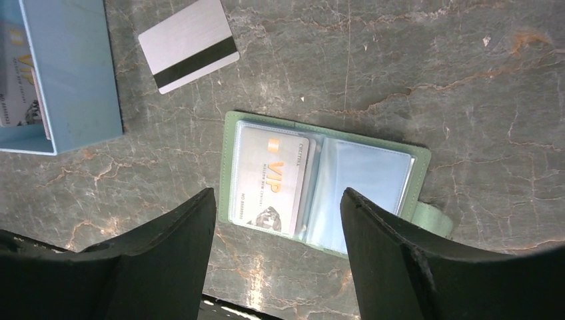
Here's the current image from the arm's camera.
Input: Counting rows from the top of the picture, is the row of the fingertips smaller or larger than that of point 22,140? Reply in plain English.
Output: The row number is larger for the fingertips.
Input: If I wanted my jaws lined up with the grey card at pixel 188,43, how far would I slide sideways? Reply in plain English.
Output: It's 7.5 centimeters left.
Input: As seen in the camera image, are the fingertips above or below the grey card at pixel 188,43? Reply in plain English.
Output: In the camera image, the fingertips are below the grey card at pixel 188,43.
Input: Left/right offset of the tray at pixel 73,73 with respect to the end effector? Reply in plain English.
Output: Maybe 16.3 centimeters left.
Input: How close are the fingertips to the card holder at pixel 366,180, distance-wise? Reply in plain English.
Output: Looks like 9.2 centimeters.
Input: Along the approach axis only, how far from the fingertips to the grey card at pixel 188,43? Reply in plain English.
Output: Around 14.4 centimeters forward.
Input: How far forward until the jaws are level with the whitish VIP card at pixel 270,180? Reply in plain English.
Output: The whitish VIP card at pixel 270,180: 5.5 centimeters.
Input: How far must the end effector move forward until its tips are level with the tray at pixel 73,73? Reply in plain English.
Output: Roughly 11.6 centimeters ahead of the tips.
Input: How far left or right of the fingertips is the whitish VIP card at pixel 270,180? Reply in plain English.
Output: It comes to 0.7 centimeters left.
